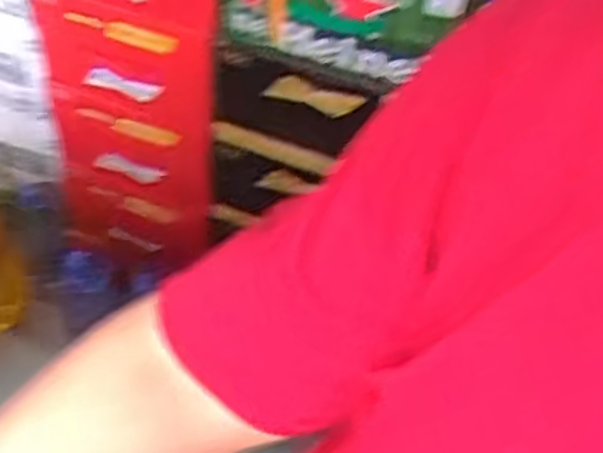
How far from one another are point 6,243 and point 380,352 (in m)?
1.222

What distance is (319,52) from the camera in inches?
37.52

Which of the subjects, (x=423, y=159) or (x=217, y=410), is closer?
(x=423, y=159)

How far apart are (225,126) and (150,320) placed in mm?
702

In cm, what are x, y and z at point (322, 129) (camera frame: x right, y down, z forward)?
(2.4, -11.8, 102.4)

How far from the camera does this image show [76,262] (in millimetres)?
1337

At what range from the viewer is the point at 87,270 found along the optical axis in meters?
1.342

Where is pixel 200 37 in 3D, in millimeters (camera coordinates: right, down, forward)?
(-130, -243, 1064)

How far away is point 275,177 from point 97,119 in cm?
27.8

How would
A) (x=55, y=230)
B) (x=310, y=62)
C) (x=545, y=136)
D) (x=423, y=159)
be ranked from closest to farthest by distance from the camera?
(x=545, y=136) < (x=423, y=159) < (x=310, y=62) < (x=55, y=230)

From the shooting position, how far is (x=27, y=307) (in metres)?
1.575

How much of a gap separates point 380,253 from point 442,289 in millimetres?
34

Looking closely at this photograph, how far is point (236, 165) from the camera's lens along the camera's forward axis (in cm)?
115.4

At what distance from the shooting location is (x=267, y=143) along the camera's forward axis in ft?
3.517

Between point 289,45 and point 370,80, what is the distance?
3.96 inches

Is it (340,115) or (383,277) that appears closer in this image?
(383,277)

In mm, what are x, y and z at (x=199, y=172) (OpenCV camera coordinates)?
(-156, -83, 1261)

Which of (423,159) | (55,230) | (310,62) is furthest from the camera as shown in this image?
(55,230)

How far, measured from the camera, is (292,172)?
1129mm

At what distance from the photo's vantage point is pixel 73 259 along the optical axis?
1.333 m

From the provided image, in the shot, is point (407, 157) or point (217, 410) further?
point (217, 410)

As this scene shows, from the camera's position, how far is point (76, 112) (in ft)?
3.942

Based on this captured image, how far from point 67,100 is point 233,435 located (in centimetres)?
88.1
